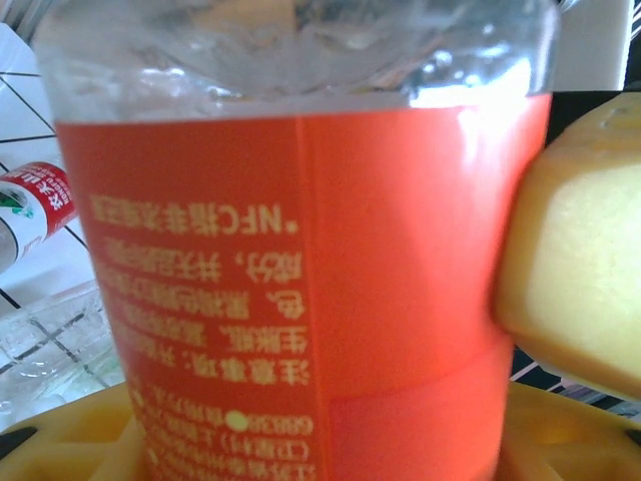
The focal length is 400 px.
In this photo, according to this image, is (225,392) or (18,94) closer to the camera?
(225,392)

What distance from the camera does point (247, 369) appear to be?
0.137ft

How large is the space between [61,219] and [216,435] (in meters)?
0.384

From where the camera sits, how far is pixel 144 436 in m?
0.059

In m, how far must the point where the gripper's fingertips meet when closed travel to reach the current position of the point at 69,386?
0.310

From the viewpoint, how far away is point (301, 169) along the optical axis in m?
0.036

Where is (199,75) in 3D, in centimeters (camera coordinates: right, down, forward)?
(-1.1, -1.6, 3.8)

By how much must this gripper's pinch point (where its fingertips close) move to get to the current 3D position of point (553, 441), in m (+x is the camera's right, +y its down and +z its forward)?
(0.036, -0.003, -0.032)

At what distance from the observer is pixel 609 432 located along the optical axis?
0.208 feet

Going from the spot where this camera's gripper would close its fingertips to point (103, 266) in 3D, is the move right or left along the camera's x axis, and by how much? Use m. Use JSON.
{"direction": "left", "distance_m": 0.030}

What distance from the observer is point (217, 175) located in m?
0.037

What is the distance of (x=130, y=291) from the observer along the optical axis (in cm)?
5.0

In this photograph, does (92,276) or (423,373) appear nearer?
(423,373)

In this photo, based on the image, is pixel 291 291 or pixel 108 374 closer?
pixel 291 291

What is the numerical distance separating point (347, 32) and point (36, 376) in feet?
1.199

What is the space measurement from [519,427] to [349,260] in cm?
5.2

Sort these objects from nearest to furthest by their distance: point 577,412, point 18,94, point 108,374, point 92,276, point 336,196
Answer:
point 336,196 < point 577,412 < point 108,374 < point 92,276 < point 18,94

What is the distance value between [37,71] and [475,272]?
2.241 feet

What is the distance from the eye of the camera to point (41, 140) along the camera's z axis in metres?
0.463

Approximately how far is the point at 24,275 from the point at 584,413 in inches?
16.27

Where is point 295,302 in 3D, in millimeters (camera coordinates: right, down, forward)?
(-2, 6, 39)

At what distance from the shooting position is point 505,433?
0.207 feet

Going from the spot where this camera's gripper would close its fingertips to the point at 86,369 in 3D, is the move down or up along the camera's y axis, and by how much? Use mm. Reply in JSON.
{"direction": "down", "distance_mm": 73}

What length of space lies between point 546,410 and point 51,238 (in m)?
0.444

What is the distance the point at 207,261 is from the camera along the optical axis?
0.131 feet

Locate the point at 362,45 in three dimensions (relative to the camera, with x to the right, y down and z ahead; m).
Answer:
(0.004, -0.019, 0.037)

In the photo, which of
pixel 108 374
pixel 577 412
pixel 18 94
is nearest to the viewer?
pixel 577 412
